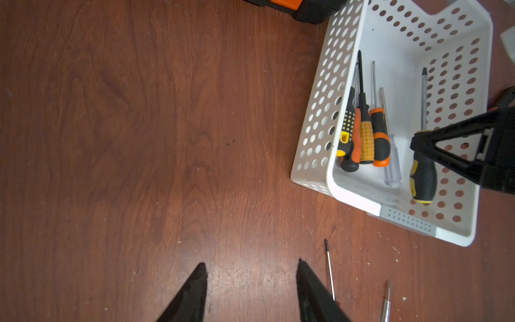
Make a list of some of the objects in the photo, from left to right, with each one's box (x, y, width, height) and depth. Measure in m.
1. white plastic basket: [291, 0, 202, 246], 0.281 m
2. clear handle screwdriver: [379, 87, 23, 101], 0.284 m

